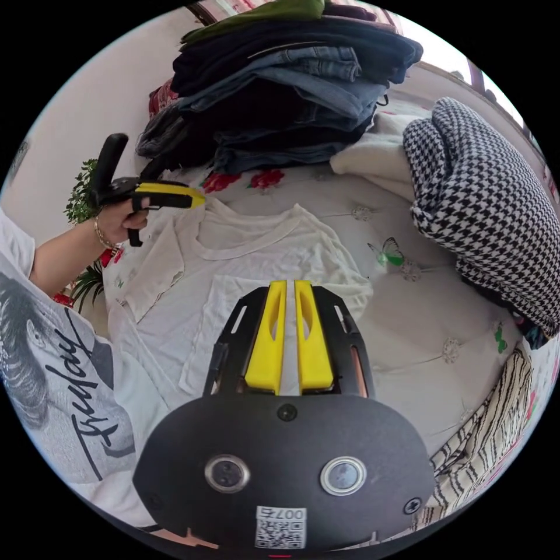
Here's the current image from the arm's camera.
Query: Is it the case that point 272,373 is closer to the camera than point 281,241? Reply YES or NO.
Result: YES
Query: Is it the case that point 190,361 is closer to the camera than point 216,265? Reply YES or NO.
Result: YES
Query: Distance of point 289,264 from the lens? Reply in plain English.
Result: 24.2 cm.
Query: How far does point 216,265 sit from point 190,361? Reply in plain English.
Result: Roughly 17.1 cm.
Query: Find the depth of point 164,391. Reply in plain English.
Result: Its depth is about 21.9 cm.
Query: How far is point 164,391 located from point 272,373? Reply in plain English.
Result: Best guess: 30.3 cm.
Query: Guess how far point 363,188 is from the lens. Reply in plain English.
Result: Somewhere near 25.9 cm.
